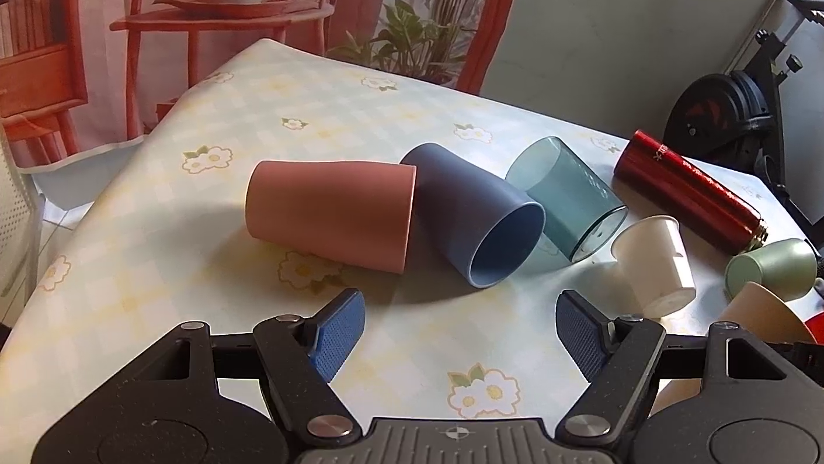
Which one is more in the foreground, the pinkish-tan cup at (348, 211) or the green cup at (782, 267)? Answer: the pinkish-tan cup
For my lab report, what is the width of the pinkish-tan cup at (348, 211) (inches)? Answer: 2.4 inches
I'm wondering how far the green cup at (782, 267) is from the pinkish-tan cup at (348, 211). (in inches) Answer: 16.1 inches
